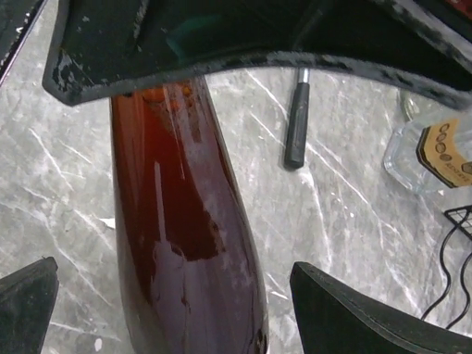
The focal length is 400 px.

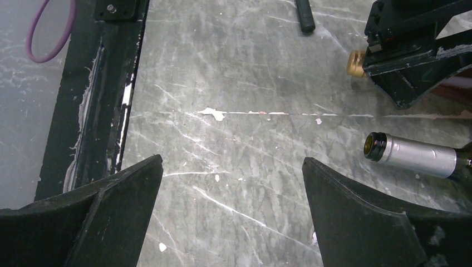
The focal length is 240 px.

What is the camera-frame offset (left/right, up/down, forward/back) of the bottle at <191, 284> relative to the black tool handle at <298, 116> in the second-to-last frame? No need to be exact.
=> Left: 10 centimeters, down: 12 centimeters, back: 21 centimeters
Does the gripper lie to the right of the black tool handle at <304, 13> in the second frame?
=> No
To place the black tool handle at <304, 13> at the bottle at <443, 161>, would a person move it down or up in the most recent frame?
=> Down
